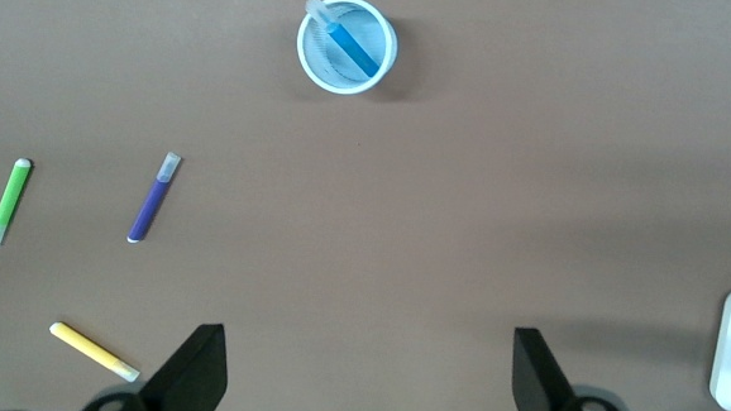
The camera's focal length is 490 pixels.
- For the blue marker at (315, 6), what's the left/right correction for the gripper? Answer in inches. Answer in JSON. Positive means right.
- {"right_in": -3}
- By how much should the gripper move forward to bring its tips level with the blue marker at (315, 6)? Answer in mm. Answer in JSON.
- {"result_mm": 302}
